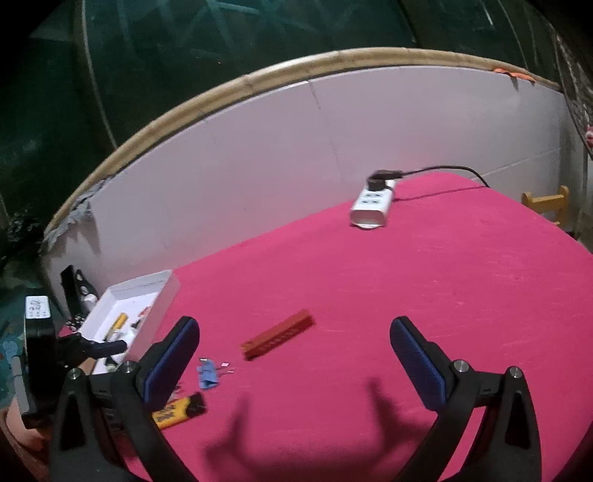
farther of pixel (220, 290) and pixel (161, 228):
pixel (161, 228)
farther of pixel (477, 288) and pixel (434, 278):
pixel (434, 278)
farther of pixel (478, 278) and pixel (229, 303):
pixel (229, 303)
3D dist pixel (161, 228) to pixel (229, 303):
25 cm
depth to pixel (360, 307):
23 cm
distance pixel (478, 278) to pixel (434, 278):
5 cm
